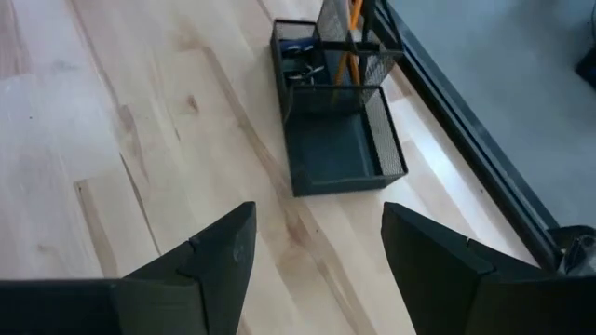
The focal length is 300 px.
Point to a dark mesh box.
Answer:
(340, 140)

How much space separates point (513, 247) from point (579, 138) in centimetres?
189.6

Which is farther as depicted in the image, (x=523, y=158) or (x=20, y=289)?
(x=523, y=158)

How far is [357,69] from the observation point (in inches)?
13.01

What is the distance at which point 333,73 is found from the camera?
35.8 centimetres

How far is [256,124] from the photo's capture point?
1.096 feet

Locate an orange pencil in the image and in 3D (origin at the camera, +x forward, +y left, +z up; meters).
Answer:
[355,16], at (0.312, -0.061, 0.157)

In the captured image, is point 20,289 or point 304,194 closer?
point 20,289

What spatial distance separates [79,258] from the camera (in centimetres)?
24.7

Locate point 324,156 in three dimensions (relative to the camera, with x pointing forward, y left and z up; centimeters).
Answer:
(33.5, -3.1, 1.2)

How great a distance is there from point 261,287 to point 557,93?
2.260m

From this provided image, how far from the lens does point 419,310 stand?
8.2 centimetres

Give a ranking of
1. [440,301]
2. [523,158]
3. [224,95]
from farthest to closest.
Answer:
[523,158], [224,95], [440,301]

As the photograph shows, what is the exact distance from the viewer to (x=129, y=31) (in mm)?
344

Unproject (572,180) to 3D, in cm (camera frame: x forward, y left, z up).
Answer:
(154.2, -142.1, -6.8)

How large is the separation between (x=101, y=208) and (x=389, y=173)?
0.924ft

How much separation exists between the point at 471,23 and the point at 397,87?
192.1 centimetres

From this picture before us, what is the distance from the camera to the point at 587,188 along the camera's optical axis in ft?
5.055

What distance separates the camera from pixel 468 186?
1.205 ft
